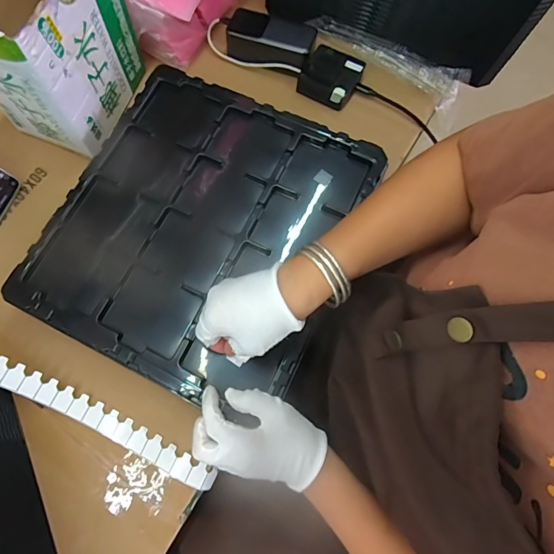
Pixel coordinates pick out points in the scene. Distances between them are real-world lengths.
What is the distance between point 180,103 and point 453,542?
21.17 inches

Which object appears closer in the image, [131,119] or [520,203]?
[520,203]

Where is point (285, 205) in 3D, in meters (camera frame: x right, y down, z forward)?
(0.007, -0.088, 0.494)

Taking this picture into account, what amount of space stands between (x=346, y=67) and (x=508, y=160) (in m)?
0.362

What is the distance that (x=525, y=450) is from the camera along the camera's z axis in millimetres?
264

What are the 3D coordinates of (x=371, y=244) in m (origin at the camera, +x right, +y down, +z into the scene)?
(0.088, -0.032, 0.398)

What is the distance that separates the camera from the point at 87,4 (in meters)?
0.435

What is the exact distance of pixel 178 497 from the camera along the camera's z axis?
1.451 feet

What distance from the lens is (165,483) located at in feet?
1.458

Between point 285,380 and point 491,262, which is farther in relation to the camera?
point 285,380

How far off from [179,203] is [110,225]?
88 mm

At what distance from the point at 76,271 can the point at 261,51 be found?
422 mm

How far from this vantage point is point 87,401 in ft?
1.485

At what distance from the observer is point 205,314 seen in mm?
372

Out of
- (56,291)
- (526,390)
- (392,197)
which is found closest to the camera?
(526,390)

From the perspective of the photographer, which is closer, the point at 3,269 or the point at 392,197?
the point at 392,197

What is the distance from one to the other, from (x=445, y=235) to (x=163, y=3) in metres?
0.474

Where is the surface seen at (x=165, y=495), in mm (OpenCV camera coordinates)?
(-128, 246, 440)

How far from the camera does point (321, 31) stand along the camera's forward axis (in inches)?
25.22

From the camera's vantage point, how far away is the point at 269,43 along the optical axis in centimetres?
58.1

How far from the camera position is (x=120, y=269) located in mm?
452

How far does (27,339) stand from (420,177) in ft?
1.610

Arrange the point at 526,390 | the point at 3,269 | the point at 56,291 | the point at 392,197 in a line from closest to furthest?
the point at 526,390
the point at 392,197
the point at 56,291
the point at 3,269
